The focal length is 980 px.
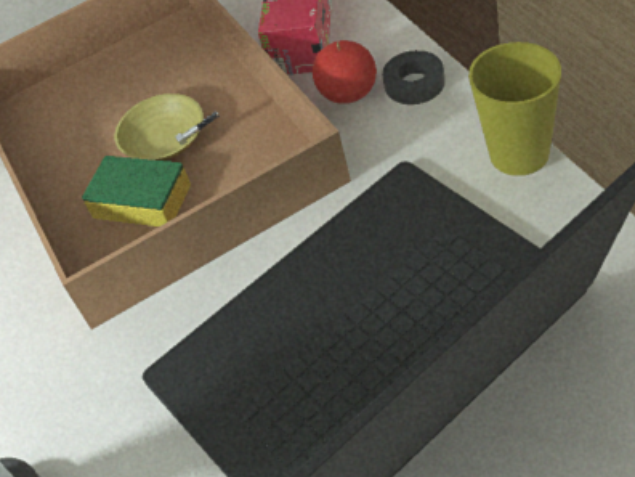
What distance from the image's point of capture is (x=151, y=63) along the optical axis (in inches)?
46.90

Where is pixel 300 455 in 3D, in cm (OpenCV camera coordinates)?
(-1.4, 17.7, 82.4)

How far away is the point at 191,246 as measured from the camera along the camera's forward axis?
95.5 centimetres

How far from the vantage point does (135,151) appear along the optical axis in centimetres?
108.6

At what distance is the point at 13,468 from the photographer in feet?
2.754

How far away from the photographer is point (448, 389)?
723 millimetres

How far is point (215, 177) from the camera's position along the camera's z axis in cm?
105.0

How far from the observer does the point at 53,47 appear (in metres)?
1.189

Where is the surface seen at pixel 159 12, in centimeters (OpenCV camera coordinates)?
(-20.3, -29.0, 123.5)

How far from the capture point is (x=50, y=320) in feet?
3.201

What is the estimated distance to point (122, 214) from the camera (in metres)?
1.020

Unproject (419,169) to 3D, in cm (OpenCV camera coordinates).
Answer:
(10.2, -7.0, 99.1)
